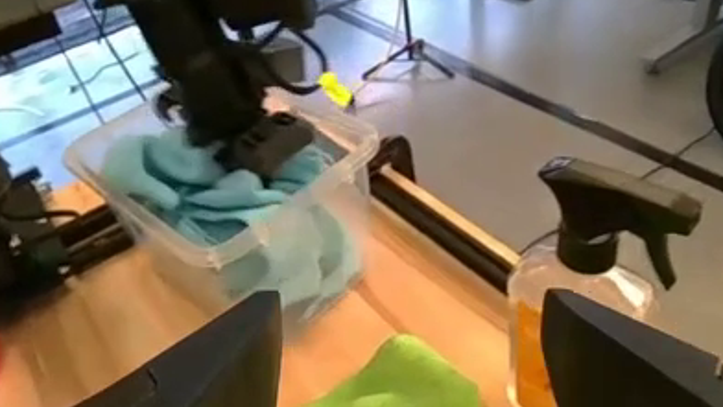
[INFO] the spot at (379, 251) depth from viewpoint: 59.8 centimeters.
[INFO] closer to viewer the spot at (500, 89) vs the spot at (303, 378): The spot at (303, 378).
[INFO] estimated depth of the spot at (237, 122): 47.5 centimeters.
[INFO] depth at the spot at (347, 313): 54.0 centimeters.
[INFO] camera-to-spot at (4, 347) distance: 57.2 centimeters.
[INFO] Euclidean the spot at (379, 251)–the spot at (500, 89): 206.0 centimeters.
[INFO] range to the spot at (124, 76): 314.2 centimeters.
